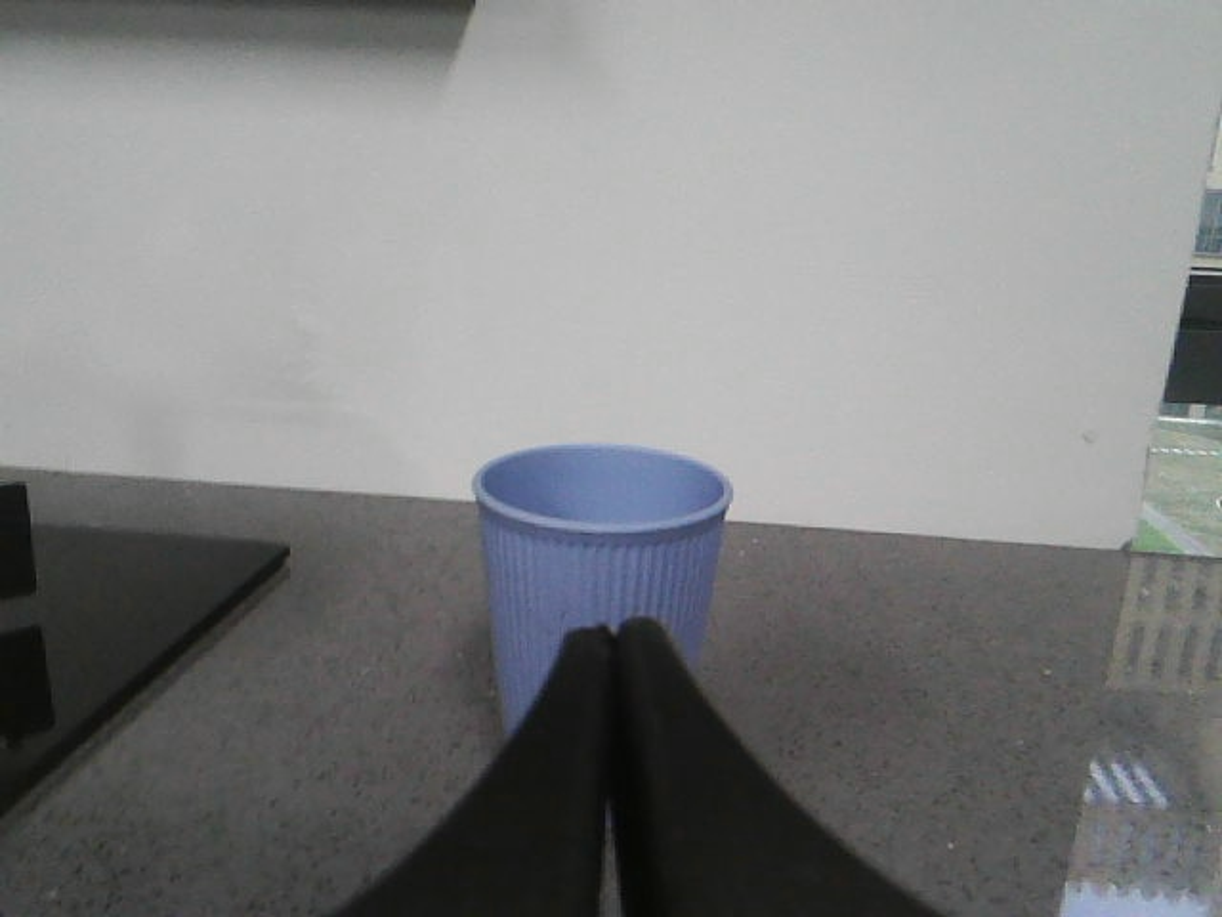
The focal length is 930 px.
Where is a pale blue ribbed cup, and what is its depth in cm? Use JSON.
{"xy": [600, 533], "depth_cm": 25.7}
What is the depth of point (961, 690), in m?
0.392
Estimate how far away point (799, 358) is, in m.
0.548
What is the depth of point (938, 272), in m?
0.524
